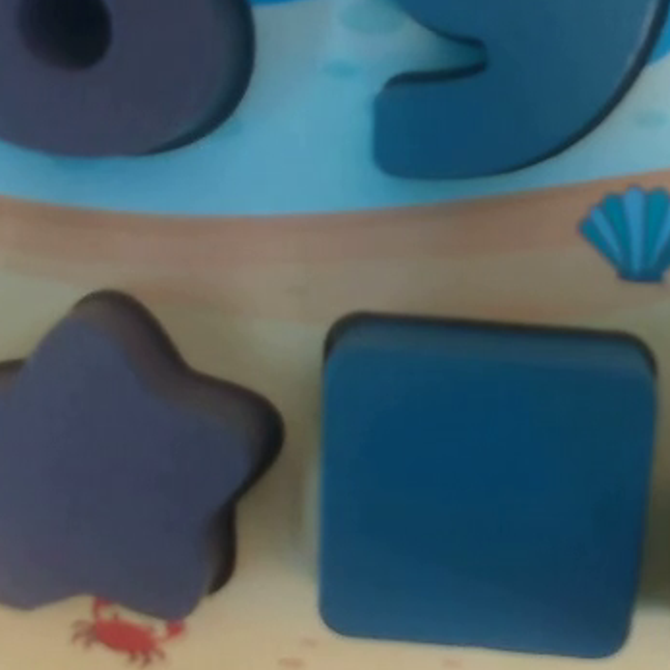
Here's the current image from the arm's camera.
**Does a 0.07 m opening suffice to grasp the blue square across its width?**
Yep

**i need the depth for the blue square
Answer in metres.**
0.118

